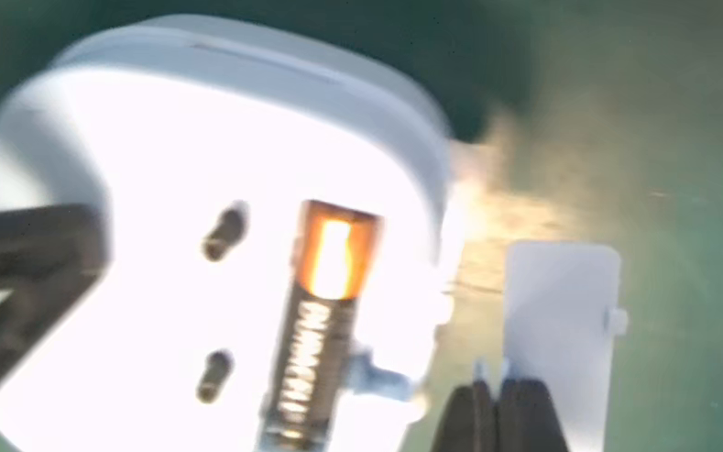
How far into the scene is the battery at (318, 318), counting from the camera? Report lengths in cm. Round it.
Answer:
Depth: 13 centimeters.
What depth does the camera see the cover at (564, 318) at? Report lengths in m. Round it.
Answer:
Roughly 0.10 meters from the viewpoint.
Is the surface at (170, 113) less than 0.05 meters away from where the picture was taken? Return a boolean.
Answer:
false
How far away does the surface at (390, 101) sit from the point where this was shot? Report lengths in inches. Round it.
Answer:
Close to 5 inches.
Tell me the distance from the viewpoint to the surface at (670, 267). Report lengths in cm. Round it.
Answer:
Looks like 16 centimeters.
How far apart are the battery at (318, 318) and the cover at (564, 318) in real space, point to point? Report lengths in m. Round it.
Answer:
Around 0.05 meters, point to point.
